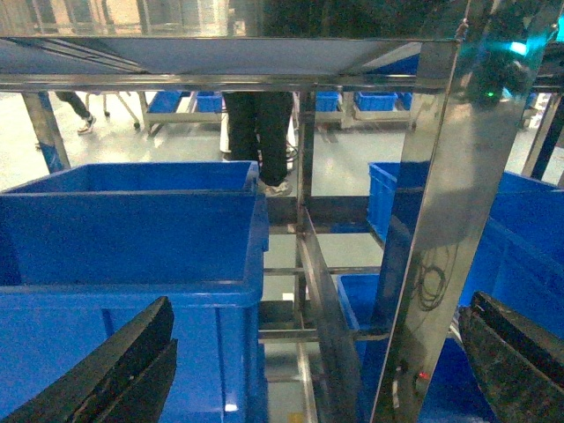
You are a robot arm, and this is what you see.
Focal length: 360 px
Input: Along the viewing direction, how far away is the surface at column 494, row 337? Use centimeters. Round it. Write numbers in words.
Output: Eight centimetres.
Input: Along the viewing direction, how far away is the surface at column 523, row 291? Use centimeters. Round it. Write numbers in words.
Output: Forty-two centimetres.
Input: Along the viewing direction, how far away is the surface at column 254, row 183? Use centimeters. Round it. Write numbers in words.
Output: Seventy-six centimetres.
